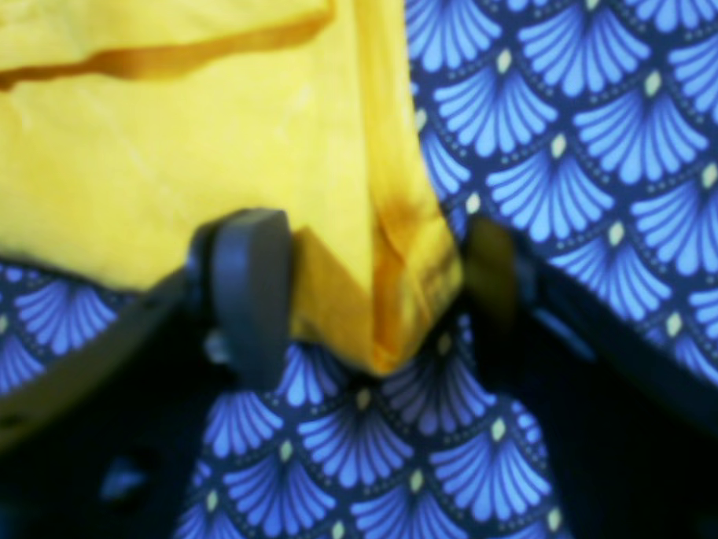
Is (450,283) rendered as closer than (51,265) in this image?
Yes

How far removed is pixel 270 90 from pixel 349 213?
0.128 ft

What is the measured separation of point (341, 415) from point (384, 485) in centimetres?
2.3

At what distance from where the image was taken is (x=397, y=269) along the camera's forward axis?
0.10 metres

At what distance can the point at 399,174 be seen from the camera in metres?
0.11

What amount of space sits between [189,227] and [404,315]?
0.200ft

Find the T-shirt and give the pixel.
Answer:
[374,304]

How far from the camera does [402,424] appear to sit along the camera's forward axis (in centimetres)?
12.1

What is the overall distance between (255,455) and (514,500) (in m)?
0.07

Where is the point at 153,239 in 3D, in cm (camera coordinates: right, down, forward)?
(-5.4, -0.8, 11.7)

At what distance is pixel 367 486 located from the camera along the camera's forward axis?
12.2cm

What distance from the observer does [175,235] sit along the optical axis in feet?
0.38

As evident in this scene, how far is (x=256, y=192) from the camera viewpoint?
0.370ft

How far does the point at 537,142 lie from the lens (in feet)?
0.38

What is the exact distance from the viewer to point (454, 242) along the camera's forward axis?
0.11 meters

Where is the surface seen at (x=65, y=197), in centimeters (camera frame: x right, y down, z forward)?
(-7.9, -2.0, 11.9)
